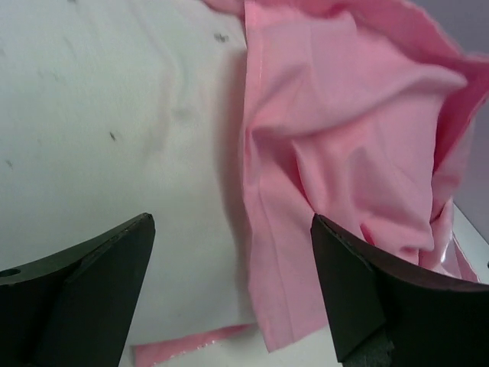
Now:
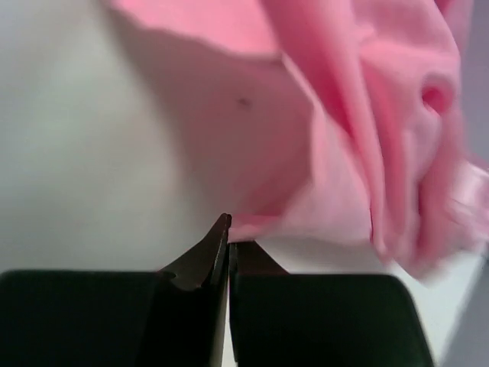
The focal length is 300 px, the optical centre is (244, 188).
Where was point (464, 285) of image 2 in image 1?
out of view
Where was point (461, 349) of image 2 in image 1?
out of view
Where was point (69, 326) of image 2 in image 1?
on the gripper
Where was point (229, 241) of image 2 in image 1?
on the gripper
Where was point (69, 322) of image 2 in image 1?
on the gripper
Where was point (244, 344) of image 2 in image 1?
on the gripper
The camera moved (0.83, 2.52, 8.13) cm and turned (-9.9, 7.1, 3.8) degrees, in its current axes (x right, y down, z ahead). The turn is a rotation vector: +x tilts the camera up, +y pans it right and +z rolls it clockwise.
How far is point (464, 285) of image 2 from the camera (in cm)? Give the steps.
In image 1: out of view, so can't triangulate
Estimated depth ≈ 48.7 cm
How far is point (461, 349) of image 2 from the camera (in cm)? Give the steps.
In image 1: out of view, so can't triangulate
Estimated depth ≈ 46.3 cm
